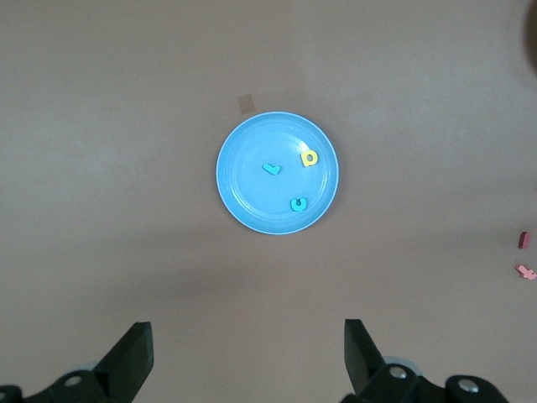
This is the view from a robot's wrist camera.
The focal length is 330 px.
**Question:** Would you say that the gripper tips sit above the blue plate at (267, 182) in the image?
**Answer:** No.

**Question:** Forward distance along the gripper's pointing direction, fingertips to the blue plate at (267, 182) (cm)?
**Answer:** ~38.7 cm.

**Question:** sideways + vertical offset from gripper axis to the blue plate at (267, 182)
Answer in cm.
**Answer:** 0.3 cm right and 6.6 cm up.

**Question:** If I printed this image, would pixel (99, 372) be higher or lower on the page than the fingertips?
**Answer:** Lower.

